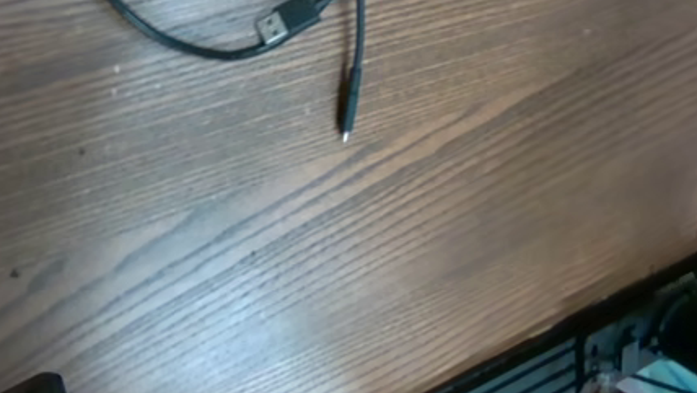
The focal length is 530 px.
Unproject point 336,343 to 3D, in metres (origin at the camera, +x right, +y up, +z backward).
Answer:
(-0.008, -0.099, -0.353)

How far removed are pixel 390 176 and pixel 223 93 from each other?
113mm

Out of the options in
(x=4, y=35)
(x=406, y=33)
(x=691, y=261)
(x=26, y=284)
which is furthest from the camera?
(x=691, y=261)

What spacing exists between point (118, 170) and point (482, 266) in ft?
0.83

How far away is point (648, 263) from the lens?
1.509 feet

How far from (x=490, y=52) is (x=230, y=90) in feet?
0.53

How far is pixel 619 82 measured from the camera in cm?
37.8

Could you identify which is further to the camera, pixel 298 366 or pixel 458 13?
pixel 298 366

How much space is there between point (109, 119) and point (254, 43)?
81mm

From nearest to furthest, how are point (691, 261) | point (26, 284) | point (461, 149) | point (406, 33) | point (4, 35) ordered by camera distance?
point (4, 35), point (26, 284), point (406, 33), point (461, 149), point (691, 261)

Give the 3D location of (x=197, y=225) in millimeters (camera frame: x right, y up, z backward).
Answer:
(-83, -16, -288)

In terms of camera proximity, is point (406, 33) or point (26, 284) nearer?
point (26, 284)

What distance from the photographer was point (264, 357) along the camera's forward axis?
13.13 inches

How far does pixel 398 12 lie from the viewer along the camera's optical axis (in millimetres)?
296

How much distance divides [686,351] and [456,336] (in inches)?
6.93

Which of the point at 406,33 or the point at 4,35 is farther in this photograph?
the point at 406,33

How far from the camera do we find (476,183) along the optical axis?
356mm

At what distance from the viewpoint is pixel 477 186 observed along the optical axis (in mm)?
358

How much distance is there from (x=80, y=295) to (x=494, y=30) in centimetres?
28.0

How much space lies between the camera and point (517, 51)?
0.34 m

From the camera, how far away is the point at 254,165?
0.29 m

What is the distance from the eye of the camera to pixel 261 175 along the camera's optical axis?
0.29 metres

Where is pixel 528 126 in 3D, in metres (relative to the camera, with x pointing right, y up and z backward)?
(0.120, 0.046, -0.358)
